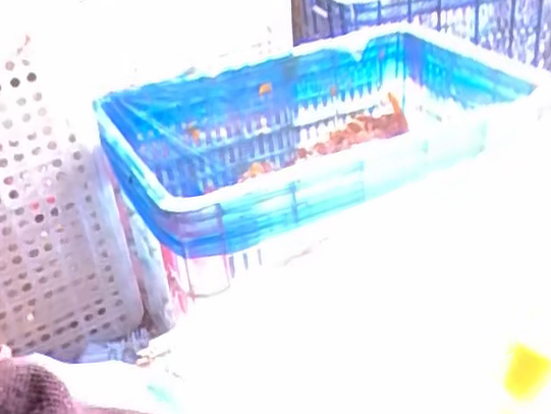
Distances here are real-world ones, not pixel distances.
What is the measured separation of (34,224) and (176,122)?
0.254m

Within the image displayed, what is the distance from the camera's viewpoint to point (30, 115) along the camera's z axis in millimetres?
766

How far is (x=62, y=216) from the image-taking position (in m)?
0.878

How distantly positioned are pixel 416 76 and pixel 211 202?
485 millimetres

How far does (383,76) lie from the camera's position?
110.0cm

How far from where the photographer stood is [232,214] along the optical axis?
2.302 feet

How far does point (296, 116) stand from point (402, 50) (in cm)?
18.7

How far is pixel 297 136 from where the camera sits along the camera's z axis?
1.088 metres

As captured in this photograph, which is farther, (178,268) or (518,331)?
(518,331)

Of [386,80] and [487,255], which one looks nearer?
[487,255]

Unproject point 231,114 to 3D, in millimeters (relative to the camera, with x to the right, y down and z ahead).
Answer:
(-63, -132, 1023)

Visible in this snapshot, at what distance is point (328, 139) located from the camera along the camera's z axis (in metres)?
1.107

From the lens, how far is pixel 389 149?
0.727m

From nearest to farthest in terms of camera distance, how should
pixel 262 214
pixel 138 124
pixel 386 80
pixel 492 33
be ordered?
1. pixel 262 214
2. pixel 138 124
3. pixel 386 80
4. pixel 492 33

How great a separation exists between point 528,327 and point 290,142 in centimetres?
43.1

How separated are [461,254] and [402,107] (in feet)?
1.159

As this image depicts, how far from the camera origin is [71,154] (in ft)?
2.661

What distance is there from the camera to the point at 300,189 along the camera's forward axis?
2.355ft

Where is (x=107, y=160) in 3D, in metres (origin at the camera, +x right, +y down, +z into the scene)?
(-0.194, -0.053, 0.828)

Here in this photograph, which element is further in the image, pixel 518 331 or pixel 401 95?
pixel 401 95

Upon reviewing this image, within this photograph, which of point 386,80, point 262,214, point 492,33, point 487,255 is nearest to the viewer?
point 262,214

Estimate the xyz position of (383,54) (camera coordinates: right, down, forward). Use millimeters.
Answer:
(163, -230, 1083)

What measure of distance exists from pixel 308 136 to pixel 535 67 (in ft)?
1.918
